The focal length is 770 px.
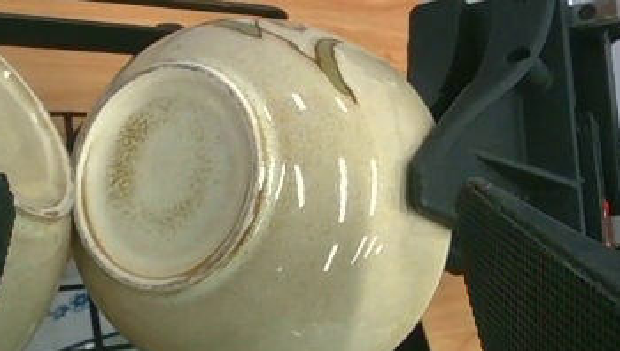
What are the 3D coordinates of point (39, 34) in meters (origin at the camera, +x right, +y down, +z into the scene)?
(-0.091, -0.047, 0.246)

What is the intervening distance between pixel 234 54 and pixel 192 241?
5.0 centimetres

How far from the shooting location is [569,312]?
0.10 meters

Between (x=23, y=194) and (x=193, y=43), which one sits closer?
(x=23, y=194)

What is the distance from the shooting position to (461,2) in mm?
287

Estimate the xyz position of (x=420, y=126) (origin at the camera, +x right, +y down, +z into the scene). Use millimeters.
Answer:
(30, -14, 216)

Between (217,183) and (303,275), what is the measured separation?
3.1cm

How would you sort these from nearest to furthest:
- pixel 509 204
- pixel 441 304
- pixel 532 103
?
1. pixel 509 204
2. pixel 532 103
3. pixel 441 304

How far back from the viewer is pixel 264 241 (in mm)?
187

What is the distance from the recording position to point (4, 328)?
17.7cm

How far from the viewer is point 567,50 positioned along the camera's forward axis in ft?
0.88

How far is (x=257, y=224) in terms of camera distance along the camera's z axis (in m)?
0.19

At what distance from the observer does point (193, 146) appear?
0.635ft

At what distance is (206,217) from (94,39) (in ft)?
0.34

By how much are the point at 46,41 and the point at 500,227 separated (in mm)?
178

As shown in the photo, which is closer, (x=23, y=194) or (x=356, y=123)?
(x=23, y=194)

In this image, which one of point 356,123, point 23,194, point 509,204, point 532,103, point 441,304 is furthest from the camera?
point 441,304

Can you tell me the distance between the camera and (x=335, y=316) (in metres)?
0.20

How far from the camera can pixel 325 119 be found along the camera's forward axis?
0.634 feet

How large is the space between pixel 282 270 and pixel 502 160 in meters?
0.08

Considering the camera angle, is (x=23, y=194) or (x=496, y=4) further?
(x=496, y=4)

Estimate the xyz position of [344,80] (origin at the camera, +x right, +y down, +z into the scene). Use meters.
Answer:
(0.009, -0.025, 0.203)

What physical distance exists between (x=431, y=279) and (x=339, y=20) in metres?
0.52
